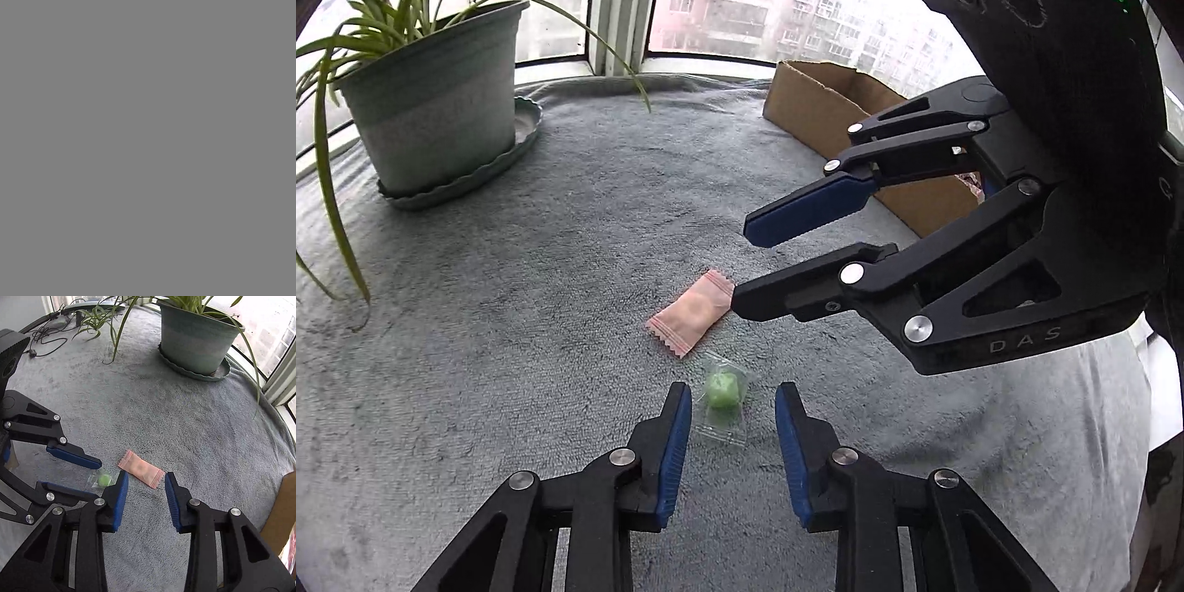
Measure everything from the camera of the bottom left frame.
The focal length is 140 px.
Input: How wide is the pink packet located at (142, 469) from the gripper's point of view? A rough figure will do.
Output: Approx. 2 cm
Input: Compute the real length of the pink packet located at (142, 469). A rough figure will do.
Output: Approx. 5 cm
